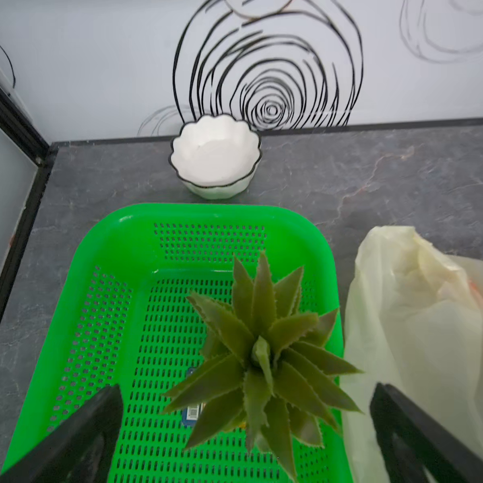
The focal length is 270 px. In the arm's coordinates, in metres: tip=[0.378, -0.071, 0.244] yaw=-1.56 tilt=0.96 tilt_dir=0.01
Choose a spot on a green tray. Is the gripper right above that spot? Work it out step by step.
Green tray: pixel (120, 234)
Where the gripper would land: (245, 397)
Offset right in the picture ≈ -0.139 m
Offset up in the picture ≈ 0.152 m
Picture right, in the arm's axes = (cos(yaw), sin(yaw)) = (cos(-1.56), sin(-1.56)) = (0.011, -1.000)
Picture up, in the arm's axes = (-sin(yaw), cos(yaw)) = (1.000, 0.011)
Move = offset right × picture right + offset up × picture up = -0.139 × (0.011, -1.000) + 0.152 × (1.000, 0.011) = (0.150, 0.141) m
New position = tip + move = (0.378, -0.071) + (0.150, 0.141) = (0.528, 0.070) m
Distance to move = √(0.150² + 0.141²) = 0.206 m
Lined up (within 0.02 m)? 0.206 ≥ 0.02, so no
